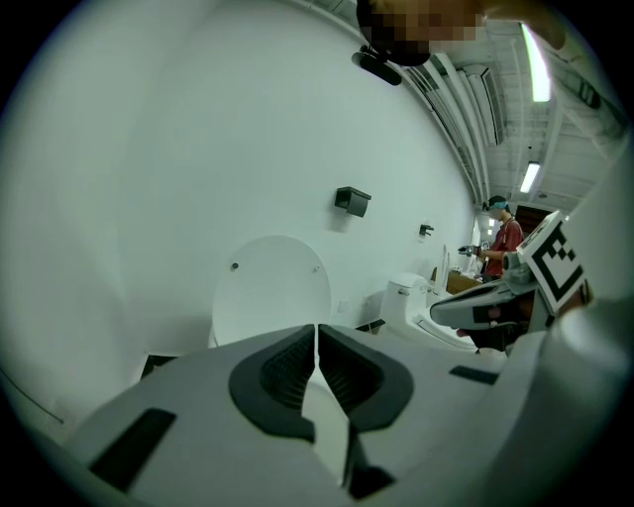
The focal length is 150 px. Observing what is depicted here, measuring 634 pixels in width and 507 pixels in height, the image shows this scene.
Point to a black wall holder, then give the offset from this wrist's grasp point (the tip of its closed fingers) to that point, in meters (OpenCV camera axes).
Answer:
[351, 200], offset (0.179, -0.318, 0.620)

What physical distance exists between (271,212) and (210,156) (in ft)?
1.182

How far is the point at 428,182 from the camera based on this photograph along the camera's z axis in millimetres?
1291

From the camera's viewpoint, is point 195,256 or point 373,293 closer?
point 195,256

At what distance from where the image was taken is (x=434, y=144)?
1262mm

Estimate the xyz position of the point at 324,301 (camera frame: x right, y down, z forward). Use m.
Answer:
(0.034, 0.170, 0.496)

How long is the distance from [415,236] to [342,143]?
1155 mm

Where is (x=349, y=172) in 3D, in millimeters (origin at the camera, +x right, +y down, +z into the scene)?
(203, -466, 803)

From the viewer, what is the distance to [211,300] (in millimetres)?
607

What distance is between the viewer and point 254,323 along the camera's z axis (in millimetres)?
390

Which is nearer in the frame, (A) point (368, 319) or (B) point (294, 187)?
(B) point (294, 187)

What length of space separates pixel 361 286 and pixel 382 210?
0.589 metres

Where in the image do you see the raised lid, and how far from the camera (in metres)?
(272,287), 0.421 metres

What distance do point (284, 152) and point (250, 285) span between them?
1.988 feet

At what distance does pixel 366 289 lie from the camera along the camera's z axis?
111.8cm

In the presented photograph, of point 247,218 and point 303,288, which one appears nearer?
point 303,288

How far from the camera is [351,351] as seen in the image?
0.065 meters

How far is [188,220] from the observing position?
1.633 ft

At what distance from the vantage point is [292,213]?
70.8cm
